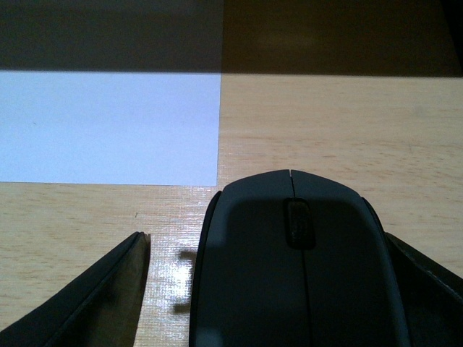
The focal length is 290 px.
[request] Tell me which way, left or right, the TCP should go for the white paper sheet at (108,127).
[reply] Left.
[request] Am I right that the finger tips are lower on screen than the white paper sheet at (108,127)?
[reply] Yes.
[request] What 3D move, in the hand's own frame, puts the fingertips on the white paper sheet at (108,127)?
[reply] 6.1 cm left, 2.6 cm up, 4.2 cm forward.
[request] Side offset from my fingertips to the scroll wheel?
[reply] 1.3 cm right.
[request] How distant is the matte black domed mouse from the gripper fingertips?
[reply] 2.4 cm.
